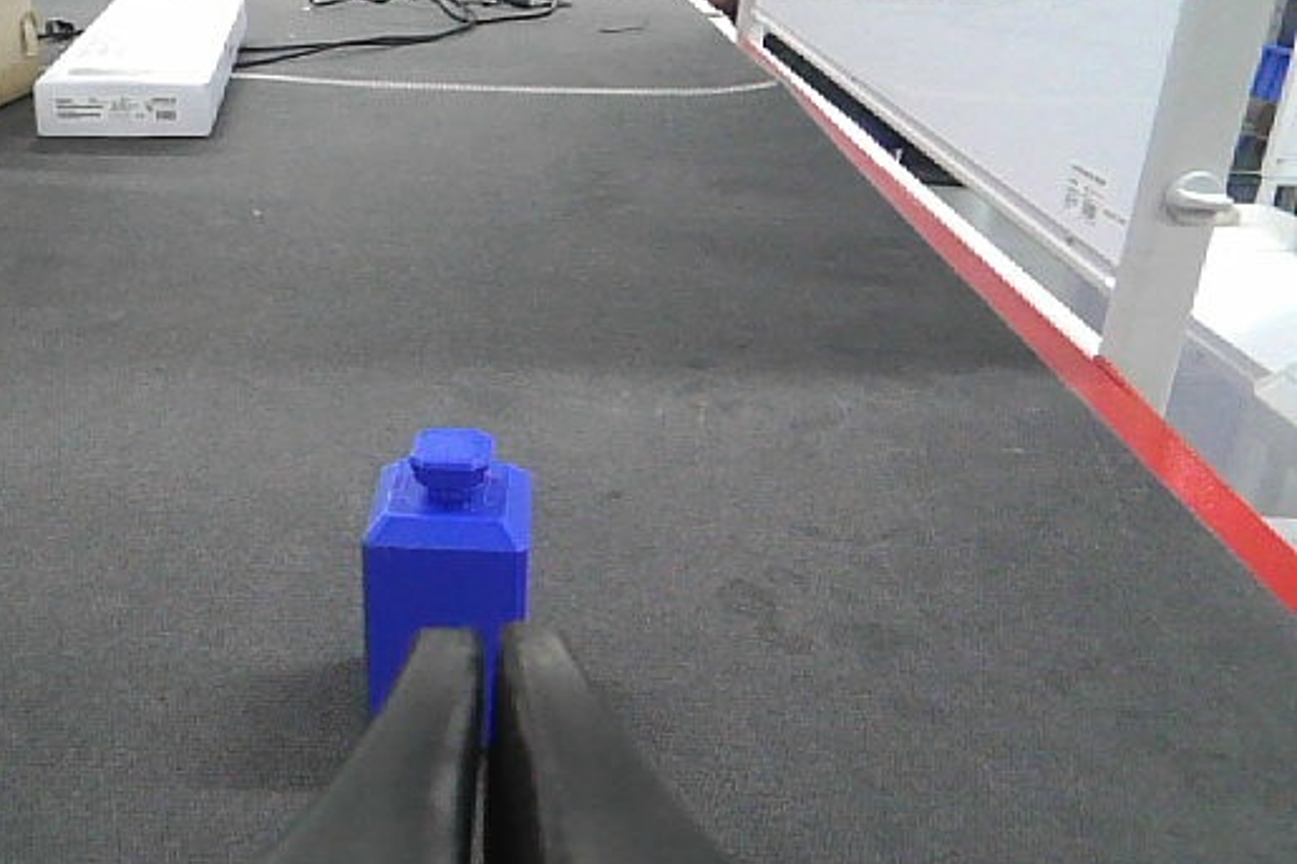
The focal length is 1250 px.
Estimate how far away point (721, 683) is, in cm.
39.5
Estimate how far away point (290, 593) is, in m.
0.436
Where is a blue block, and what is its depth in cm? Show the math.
Position in the image: (449, 525)
Edge pixels: (364, 576), (527, 585)
Size in pixels = √((527 - 364)² + (585 - 576)²) = 163 px
Actual size ≈ 4.4 cm
Distance = focal length × actual size / size in pixels = 1250 × 4.4 / 163 = 33.7 cm
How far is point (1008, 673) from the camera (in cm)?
40.4
